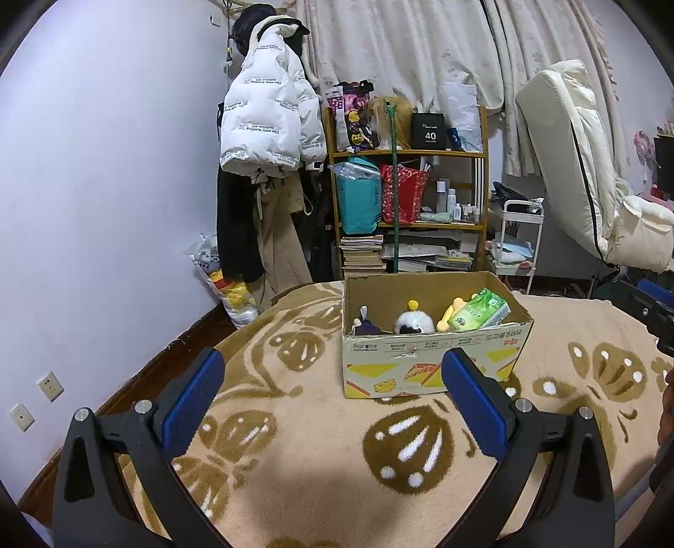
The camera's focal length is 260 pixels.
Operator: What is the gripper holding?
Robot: Nothing
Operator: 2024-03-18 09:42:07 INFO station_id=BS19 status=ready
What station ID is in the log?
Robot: The station ID in the log is BS19.
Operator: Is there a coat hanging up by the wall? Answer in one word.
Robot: Yes
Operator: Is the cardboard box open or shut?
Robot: The cardboard box is open.
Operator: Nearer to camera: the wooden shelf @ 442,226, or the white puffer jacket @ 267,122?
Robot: The white puffer jacket is closest.
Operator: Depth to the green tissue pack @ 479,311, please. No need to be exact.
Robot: I'd say 29 cm.
